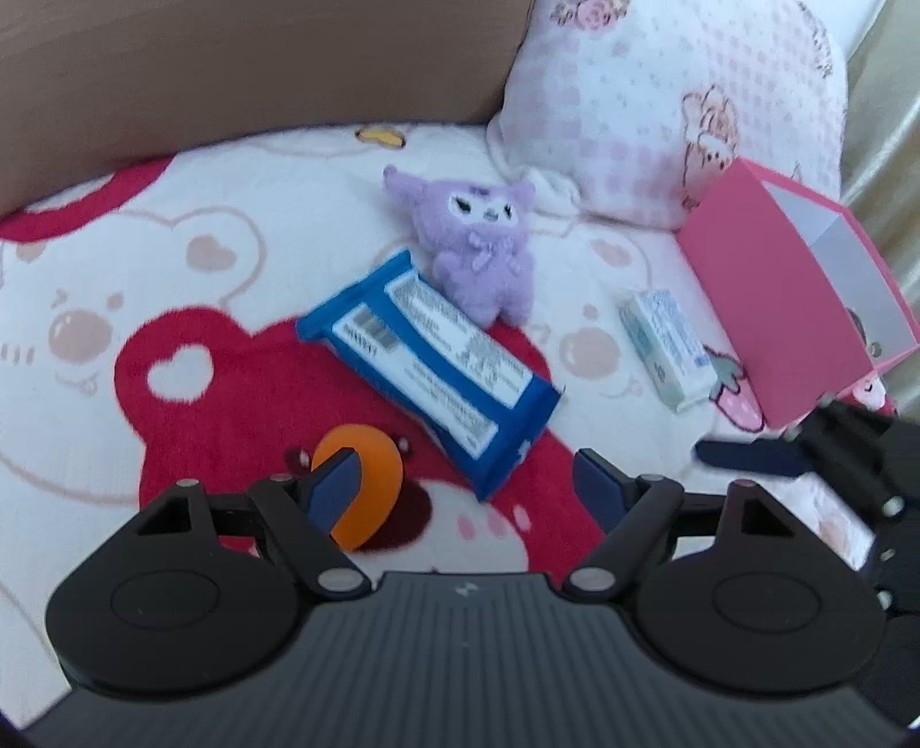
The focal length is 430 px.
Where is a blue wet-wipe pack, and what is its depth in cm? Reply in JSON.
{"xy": [432, 369], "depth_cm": 20.6}
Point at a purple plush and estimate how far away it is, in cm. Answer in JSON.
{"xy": [478, 248], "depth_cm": 24.0}
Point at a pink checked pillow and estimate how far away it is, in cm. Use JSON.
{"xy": [662, 115], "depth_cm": 30.1}
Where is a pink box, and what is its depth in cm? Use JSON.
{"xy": [794, 305], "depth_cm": 24.8}
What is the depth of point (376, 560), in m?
0.17
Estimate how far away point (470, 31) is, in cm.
27.2
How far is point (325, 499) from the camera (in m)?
0.11
